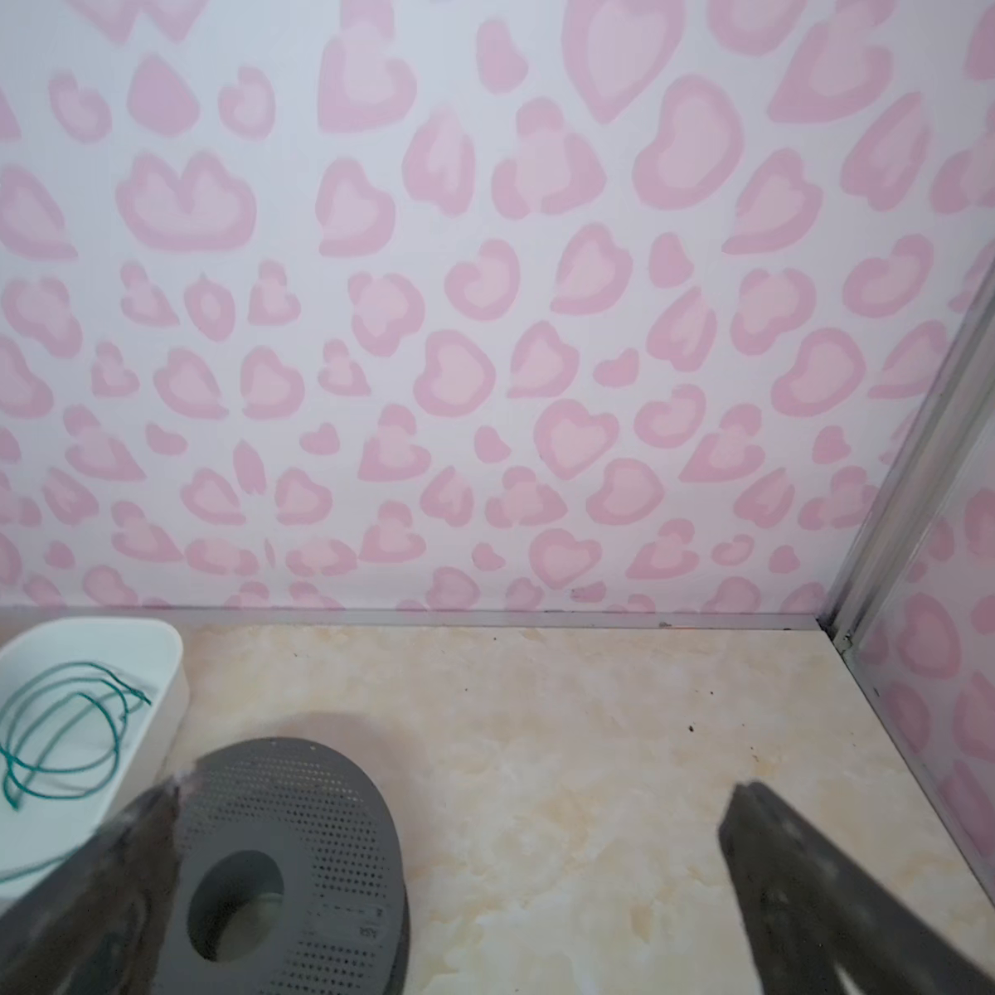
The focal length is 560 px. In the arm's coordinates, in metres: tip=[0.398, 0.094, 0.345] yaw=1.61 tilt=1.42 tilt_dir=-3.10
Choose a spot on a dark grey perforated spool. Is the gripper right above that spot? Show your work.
Dark grey perforated spool: pixel (317, 827)
Spot straight below the gripper: below the image
Offset right in the image ≈ -0.095 m
Offset up in the image ≈ 0.134 m
Image right, in the arm's axes = (cos(yaw), sin(yaw)) = (cos(1.61), sin(1.61)) = (-0.039, 0.999)
Image up, in the arm's axes = (-sin(yaw), cos(yaw)) = (-0.999, -0.039)
Move = offset right × image right + offset up × image up = -0.095 × (-0.039, 0.999) + 0.134 × (-0.999, -0.039) = (-0.130, -0.100) m
Target = tip + move = (0.398, 0.094) + (-0.130, -0.100) = (0.268, -0.006) m
Distance to move = √((-0.130)² + (-0.100)²) = 0.164 m
Lined up (within 0.02 m)? 0.164 ≥ 0.02, so no
